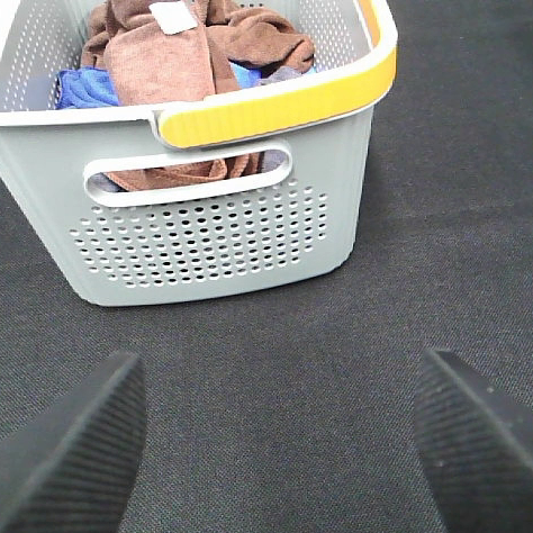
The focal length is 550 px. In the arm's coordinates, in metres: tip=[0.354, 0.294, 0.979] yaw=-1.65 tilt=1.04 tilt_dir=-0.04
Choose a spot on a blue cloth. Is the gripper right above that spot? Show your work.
Blue cloth: at (84, 87)
Spot straight below the gripper: below the picture
Gap right in the picture ≈ -0.177 m
Gap up in the picture ≈ 0.365 m
Picture right, in the arm's axes = (cos(yaw), sin(yaw)) = (cos(-1.65), sin(-1.65)) = (-0.079, -0.997)
Picture up, in the arm's axes = (-sin(yaw), cos(yaw)) = (0.997, -0.079)
Move = gap right * picture right + gap up * picture up = -0.177 * (-0.079, -0.997) + 0.365 * (0.997, -0.079) = (0.378, 0.148) m
New position = tip + move = (0.354, 0.294) + (0.378, 0.148) = (0.732, 0.442) m
Distance to move = sqrt(0.378^2 + 0.148^2) = 0.406 m
Lined up (within 0.02 m)? 0.406 >= 0.02, so no
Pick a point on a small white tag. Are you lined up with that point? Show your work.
Small white tag: at (175, 20)
Spot straight below the gripper: below the picture
Gap right in the picture ≈ -0.094 m
Gap up in the picture ≈ 0.399 m
Picture right, in the arm's axes = (cos(yaw), sin(yaw)) = (cos(-1.65), sin(-1.65)) = (-0.079, -0.997)
Picture up, in the arm's axes = (-sin(yaw), cos(yaw)) = (0.997, -0.079)
Move = gap right * picture right + gap up * picture up = -0.094 * (-0.079, -0.997) + 0.399 * (0.997, -0.079) = (0.405, 0.062) m
New position = tip + move = (0.354, 0.294) + (0.405, 0.062) = (0.759, 0.356) m
Distance to move = sqrt(0.405^2 + 0.062^2) = 0.410 m
Lined up (within 0.02 m)? 0.410 >= 0.02, so no
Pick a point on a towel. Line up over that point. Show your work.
Towel: at (163, 56)
Spot straight below the gripper: below the picture
Gap right in the picture ≈ -0.102 m
Gap up in the picture ≈ 0.362 m
Picture right, in the arm's axes = (cos(yaw), sin(yaw)) = (cos(-1.65), sin(-1.65)) = (-0.079, -0.997)
Picture up, in the arm's axes = (-sin(yaw), cos(yaw)) = (0.997, -0.079)
Move = gap right * picture right + gap up * picture up = -0.102 * (-0.079, -0.997) + 0.362 * (0.997, -0.079) = (0.369, 0.073) m
New position = tip + move = (0.354, 0.294) + (0.369, 0.073) = (0.723, 0.367) m
Distance to move = sqrt(0.369^2 + 0.073^2) = 0.376 m
Lined up to begin with (within 0.02 m)? 0.376 >= 0.02, so no
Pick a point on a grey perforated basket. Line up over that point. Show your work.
Grey perforated basket: at (201, 224)
Spot straight below the gripper: below the picture
Gap right in the picture ≈ -0.056 m
Gap up in the picture ≈ 0.185 m
Picture right, in the arm's axes = (cos(yaw), sin(yaw)) = (cos(-1.65), sin(-1.65)) = (-0.079, -0.997)
Picture up, in the arm's axes = (-sin(yaw), cos(yaw)) = (0.997, -0.079)
Move = gap right * picture right + gap up * picture up = -0.056 * (-0.079, -0.997) + 0.185 * (0.997, -0.079) = (0.189, 0.041) m
New position = tip + move = (0.354, 0.294) + (0.189, 0.041) = (0.543, 0.335) m
Distance to move = sqrt(0.189^2 + 0.041^2) = 0.193 m
Lined up to begin with (within 0.02 m)? 0.193 >= 0.02, so no
